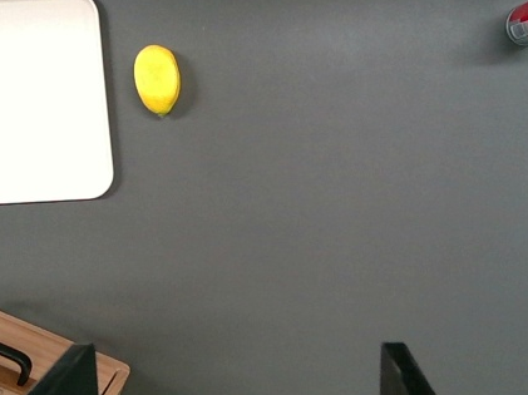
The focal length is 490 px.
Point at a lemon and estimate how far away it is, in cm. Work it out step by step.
Pixel: (156, 73)
Edge pixels: (157, 45), (157, 114)
Size in the image = 114 - 45 = 69 px
Real size ≈ 8.4 cm
Depth = focal length * real size / size in the image = 490 * 8.4 / 69 = 59.7 cm
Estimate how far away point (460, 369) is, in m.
0.690
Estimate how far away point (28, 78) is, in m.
0.623
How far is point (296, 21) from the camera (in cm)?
62.2
